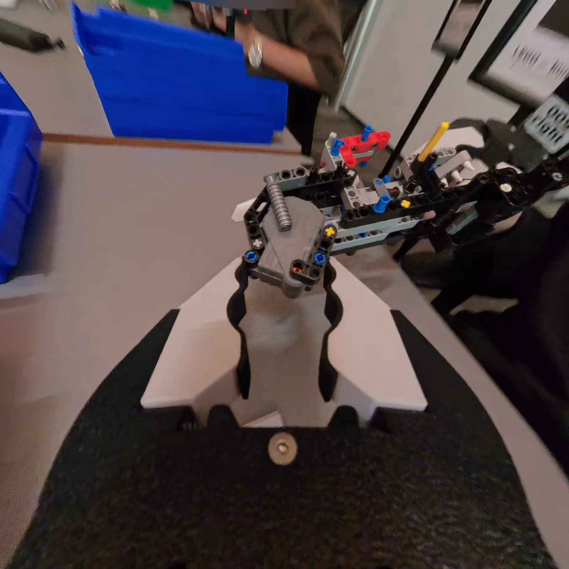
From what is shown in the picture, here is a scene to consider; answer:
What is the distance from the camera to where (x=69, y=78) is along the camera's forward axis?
1.421ft

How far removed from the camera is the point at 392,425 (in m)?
0.058

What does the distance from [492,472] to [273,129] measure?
1.731 feet

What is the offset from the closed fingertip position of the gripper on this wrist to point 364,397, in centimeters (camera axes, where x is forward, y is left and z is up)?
(-8.9, -2.1, -4.5)

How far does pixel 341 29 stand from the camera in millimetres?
764

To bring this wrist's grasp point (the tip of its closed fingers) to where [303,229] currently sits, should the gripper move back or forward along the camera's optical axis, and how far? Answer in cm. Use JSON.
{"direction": "back", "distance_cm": 2.4}

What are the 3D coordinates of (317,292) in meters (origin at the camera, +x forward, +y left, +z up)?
(0.283, -0.039, -0.010)

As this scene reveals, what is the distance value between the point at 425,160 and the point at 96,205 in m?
0.334

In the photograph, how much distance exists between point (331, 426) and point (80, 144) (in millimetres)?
462

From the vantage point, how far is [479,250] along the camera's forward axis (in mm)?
347

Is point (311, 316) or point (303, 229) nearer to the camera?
point (303, 229)

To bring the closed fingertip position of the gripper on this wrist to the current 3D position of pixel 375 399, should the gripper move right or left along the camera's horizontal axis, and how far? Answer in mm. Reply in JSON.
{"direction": "right", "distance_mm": 24}

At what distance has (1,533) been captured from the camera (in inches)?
5.01

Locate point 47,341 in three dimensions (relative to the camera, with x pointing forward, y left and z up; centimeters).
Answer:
(18.4, 18.3, -4.4)

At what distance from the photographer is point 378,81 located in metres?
2.742

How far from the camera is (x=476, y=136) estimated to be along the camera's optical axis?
21.3cm

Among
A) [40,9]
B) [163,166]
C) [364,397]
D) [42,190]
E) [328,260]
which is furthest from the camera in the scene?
[40,9]

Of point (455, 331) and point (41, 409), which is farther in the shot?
point (455, 331)

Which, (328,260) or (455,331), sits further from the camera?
(455,331)

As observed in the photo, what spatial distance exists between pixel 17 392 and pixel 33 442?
0.121 feet

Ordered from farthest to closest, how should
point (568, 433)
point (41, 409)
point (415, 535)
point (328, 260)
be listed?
point (568, 433), point (41, 409), point (328, 260), point (415, 535)

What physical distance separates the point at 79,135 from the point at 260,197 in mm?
382

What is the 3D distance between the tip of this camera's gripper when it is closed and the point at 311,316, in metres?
0.123

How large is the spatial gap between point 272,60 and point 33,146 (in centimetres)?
72.8

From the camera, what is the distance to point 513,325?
312 mm

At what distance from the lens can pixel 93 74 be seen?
29.6 centimetres

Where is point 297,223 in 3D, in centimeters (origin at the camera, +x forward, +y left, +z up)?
(13.1, -0.7, 3.3)
